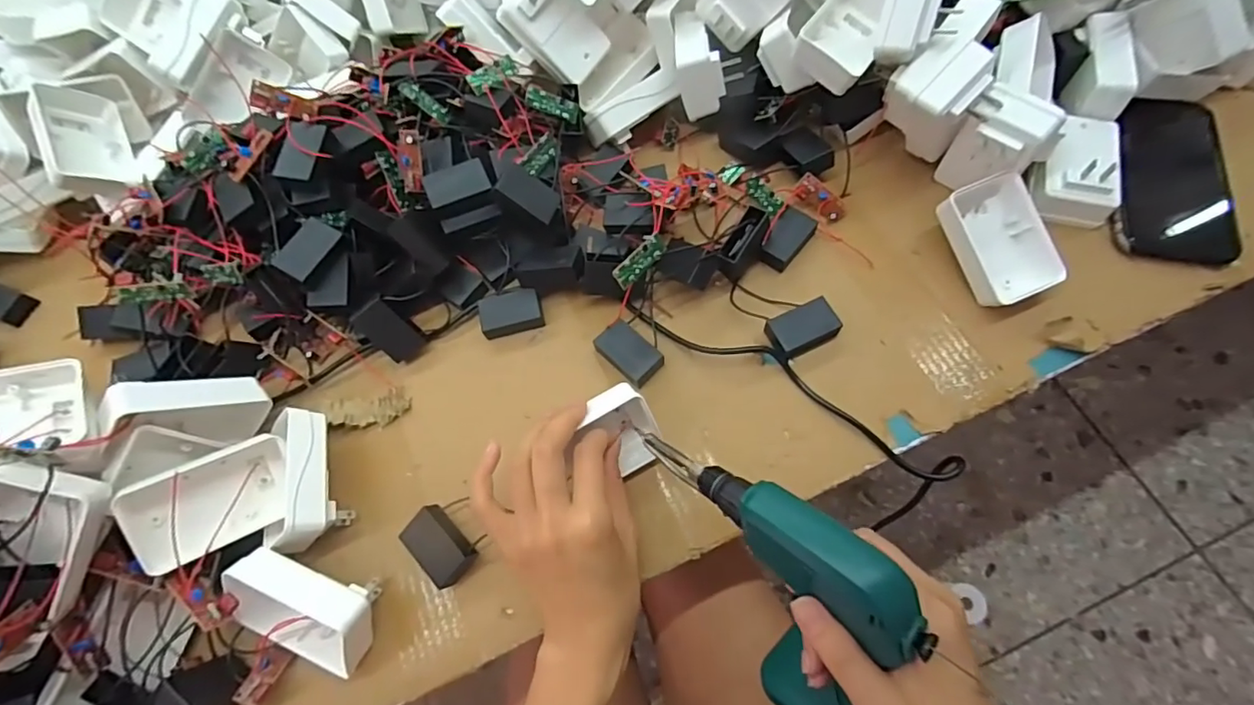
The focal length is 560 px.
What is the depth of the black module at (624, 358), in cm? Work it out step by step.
Opposite edges: (605, 329), (653, 375)
Actual span ≈ 5.1 cm
Span in pixels = √((653 − 605)² + (375 − 329)²) = 66 px
Depth = focal length × actual span / span in pixels = 560 × 5.1 / 66 = 43.3 cm
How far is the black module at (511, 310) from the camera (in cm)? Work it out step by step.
Opposite edges: (479, 320), (541, 304)
Actual span ≈ 5.1 cm
Span in pixels = √((541 − 479)² + (320 − 304)²) = 64 px
Depth = focal length × actual span / span in pixels = 560 × 5.1 / 64 = 44.6 cm
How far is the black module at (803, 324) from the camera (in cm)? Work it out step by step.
Opposite edges: (771, 344), (835, 312)
Actual span ≈ 5.4 cm
Span in pixels = √((835 − 771)² + (344 − 312)²) = 72 px
Depth = focal length × actual span / span in pixels = 560 × 5.4 / 72 = 42.0 cm
